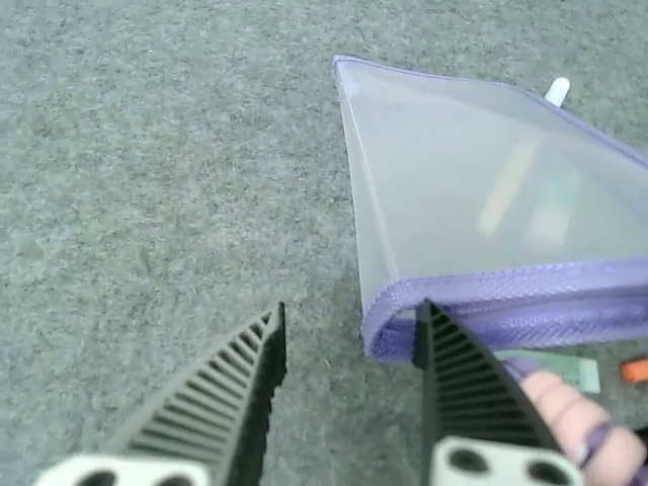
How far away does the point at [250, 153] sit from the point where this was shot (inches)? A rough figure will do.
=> 11 inches
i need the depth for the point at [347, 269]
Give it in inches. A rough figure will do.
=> 10 inches
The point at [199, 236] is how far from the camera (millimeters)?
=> 254 millimeters
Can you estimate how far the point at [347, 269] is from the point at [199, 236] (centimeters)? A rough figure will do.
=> 8 centimeters
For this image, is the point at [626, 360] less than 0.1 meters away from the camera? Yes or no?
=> no
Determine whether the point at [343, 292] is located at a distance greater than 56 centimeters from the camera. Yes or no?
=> no
